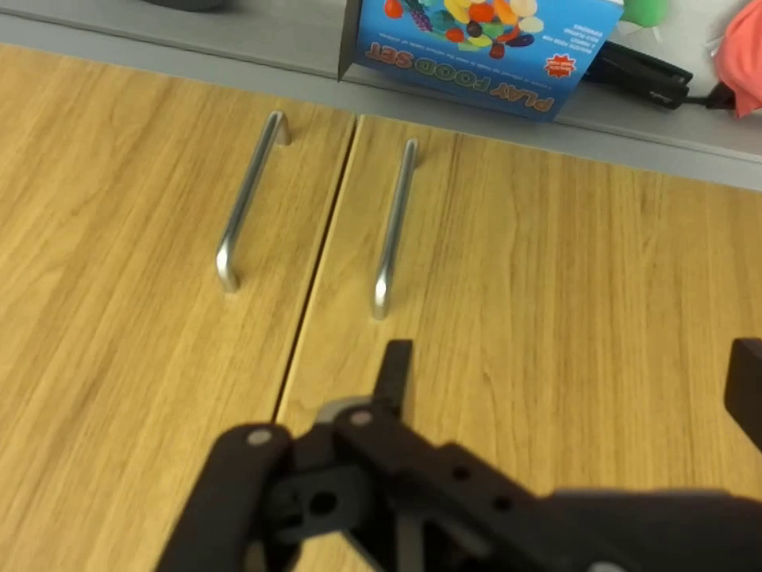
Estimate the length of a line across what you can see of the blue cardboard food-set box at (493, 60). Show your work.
Actual size ~ 30.6 cm
Edge pixels: (341, 60), (592, 60)
Size in pixels = 592 - 341 = 251 px
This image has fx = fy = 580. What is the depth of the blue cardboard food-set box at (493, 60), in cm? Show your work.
Distance from the camera = focal length * actual size / size in pixels = 580 * 30.6 / 251 = 70.7 cm
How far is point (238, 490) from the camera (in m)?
0.09
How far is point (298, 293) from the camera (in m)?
0.30
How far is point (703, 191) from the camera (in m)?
0.38
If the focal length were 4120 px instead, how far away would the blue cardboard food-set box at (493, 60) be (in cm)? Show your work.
Distance from the camera = focal length * actual size / size in pixels = 4120 * 30.6 / 251 = 502.3 cm
